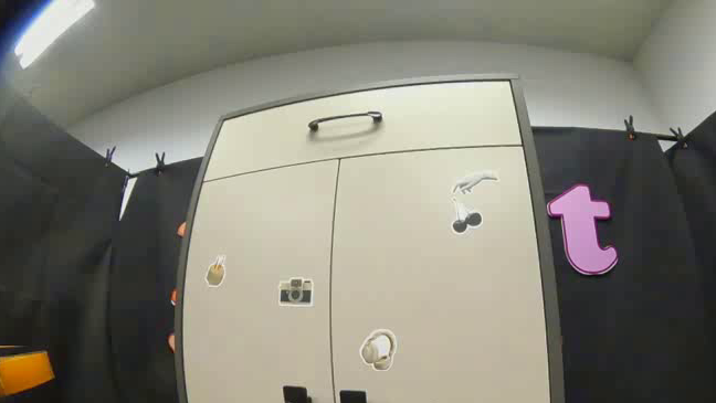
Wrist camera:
**What depth would a depth sensor at the camera report for the cabinet @ (412, 300)? A rough figure will do.**
39 cm

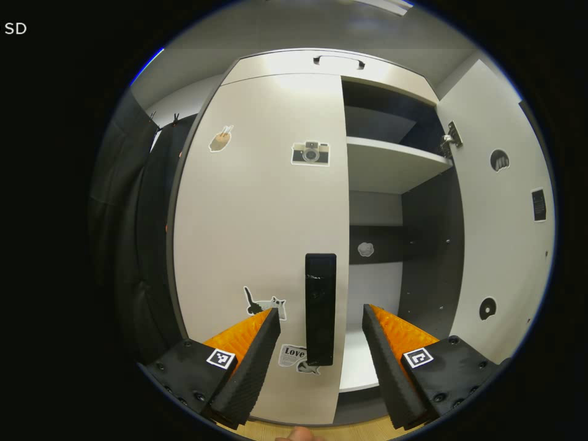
**What depth would a depth sensor at the camera report for the spot at (355, 294)? A rough figure will do.**
46 cm

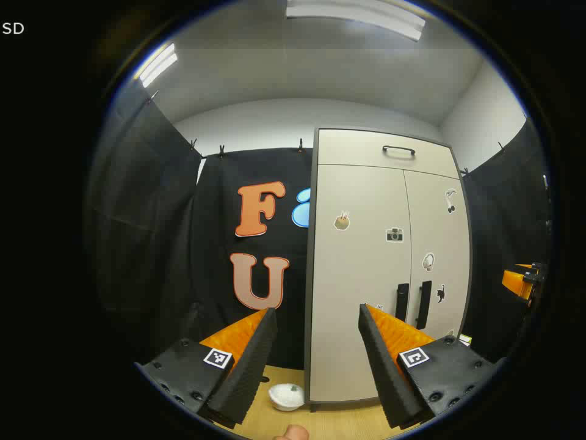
**What depth would a depth sensor at the camera report for the pale grey shoe cabinet @ (364, 269)? A rough figure will do.**
43 cm

